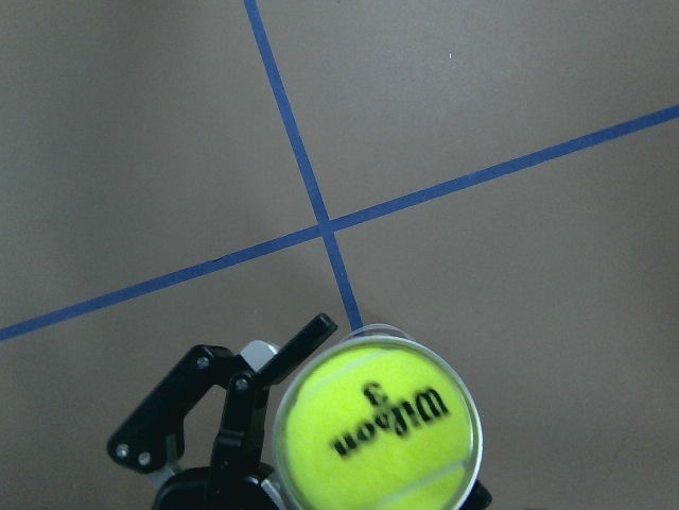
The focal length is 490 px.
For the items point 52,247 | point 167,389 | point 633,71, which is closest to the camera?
point 167,389

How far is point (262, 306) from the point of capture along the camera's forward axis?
15.91 inches

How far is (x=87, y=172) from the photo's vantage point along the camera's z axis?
1.409ft

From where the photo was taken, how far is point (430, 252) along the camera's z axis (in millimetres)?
397

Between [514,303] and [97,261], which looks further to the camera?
[97,261]

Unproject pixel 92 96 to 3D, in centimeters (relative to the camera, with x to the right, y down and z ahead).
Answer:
(-22.1, -14.0, 43.7)

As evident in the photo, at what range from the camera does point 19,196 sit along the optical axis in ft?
1.419

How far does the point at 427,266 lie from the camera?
396 mm

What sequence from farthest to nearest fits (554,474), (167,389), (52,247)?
(52,247), (554,474), (167,389)

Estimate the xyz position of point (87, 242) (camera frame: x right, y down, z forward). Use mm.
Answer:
(-218, -9, 423)

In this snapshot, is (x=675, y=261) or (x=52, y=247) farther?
(x=52, y=247)

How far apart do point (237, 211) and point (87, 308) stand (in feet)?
0.499

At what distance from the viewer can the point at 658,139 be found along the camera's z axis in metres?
0.391

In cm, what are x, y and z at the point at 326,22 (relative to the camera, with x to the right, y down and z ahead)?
(-1.2, -20.0, 42.5)

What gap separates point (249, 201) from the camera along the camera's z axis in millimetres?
414

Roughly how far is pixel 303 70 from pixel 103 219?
216mm

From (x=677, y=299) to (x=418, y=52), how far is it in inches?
11.25

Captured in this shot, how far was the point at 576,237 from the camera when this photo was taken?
0.389 meters

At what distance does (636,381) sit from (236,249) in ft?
1.089

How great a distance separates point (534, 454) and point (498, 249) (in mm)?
159

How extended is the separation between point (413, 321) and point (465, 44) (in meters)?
0.237

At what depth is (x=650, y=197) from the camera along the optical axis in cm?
38.7

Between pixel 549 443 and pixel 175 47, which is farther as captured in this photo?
pixel 175 47
